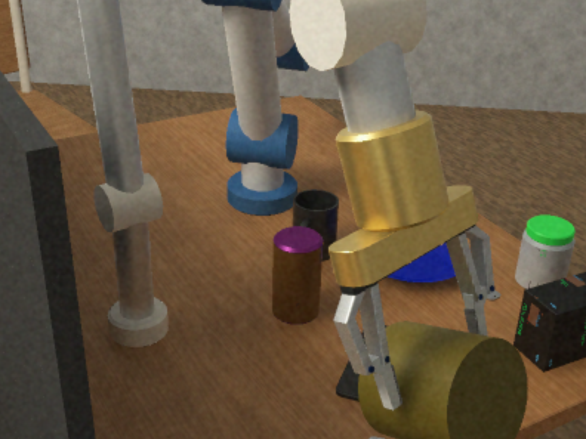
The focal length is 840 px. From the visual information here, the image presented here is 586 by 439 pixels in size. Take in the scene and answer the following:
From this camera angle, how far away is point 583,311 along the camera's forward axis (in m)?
1.048

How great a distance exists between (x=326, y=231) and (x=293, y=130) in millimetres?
213

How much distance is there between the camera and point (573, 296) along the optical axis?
106.1 centimetres

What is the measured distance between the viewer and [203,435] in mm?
960

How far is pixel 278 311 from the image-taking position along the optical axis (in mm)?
1143

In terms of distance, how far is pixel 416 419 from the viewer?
56.5cm

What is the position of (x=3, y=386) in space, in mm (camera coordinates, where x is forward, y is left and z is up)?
(969, 332, -192)

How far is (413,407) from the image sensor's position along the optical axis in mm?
565

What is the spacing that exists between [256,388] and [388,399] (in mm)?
489

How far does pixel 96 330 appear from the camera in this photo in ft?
3.692

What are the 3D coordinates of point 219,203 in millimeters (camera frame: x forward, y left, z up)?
(1443, 125, 28)

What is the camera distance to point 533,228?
119.6 cm

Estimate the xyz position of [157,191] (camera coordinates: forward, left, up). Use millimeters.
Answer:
(1019, 163, 34)

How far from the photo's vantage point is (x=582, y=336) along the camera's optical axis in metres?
1.072
